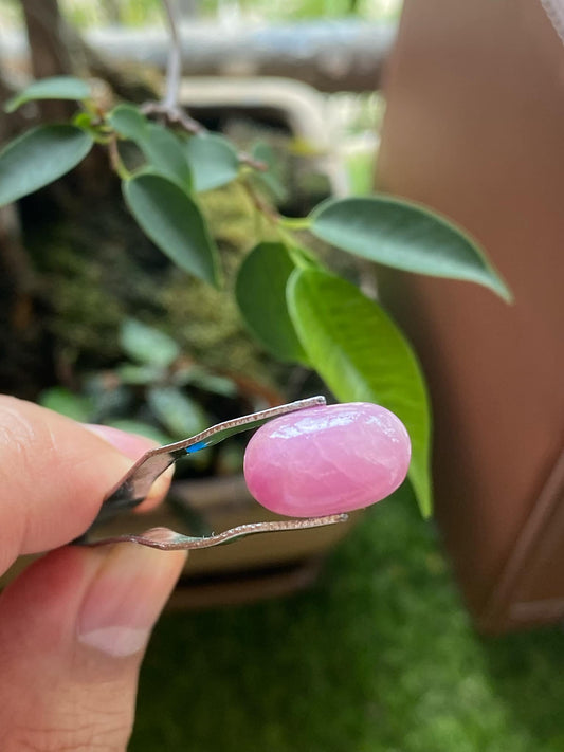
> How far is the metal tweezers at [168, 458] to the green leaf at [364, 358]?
~5 cm
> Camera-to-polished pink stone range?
~13 cm
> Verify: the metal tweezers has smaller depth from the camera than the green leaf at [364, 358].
Yep
